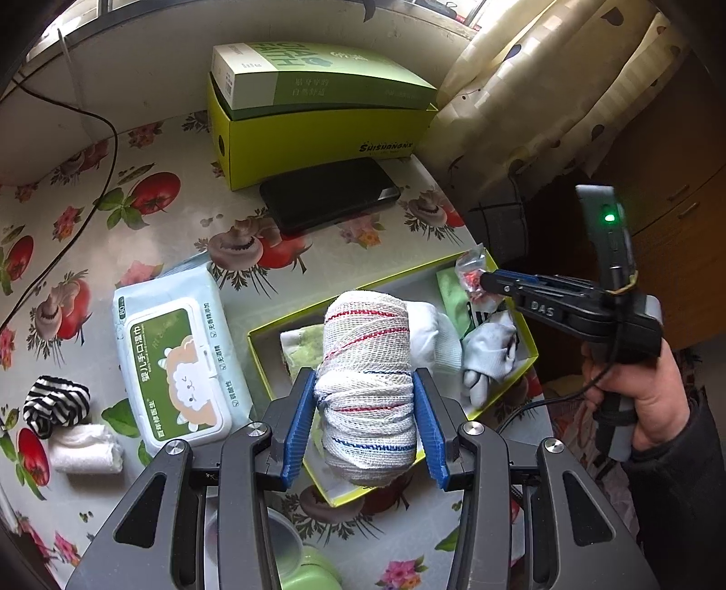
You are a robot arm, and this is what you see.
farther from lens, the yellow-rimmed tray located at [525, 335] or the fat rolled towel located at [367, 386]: The yellow-rimmed tray.
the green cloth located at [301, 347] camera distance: 20 centimeters.
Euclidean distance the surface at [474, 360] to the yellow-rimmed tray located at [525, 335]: 10 centimeters.
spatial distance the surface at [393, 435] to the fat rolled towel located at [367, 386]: 2 centimeters.
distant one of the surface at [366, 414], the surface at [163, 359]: The surface at [163, 359].
